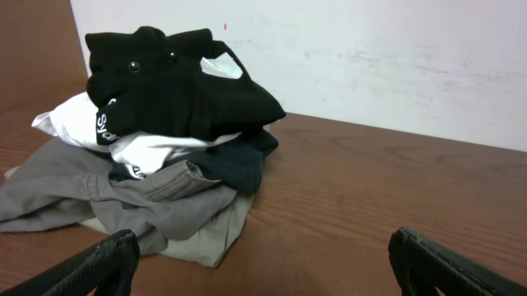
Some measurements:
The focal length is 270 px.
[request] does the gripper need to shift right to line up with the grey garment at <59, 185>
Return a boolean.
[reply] false
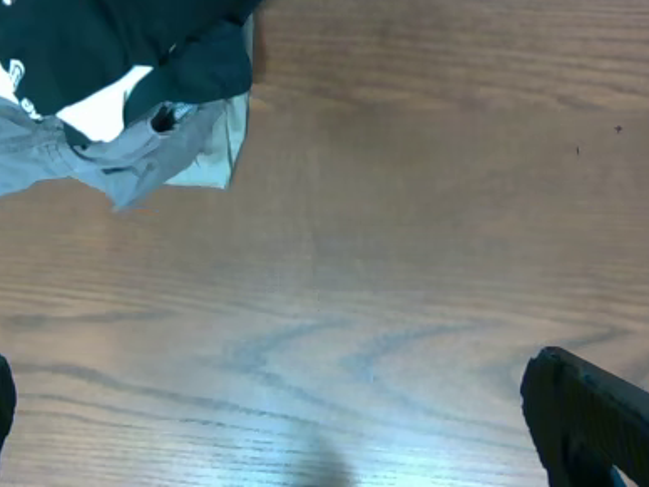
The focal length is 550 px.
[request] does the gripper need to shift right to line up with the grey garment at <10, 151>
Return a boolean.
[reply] false
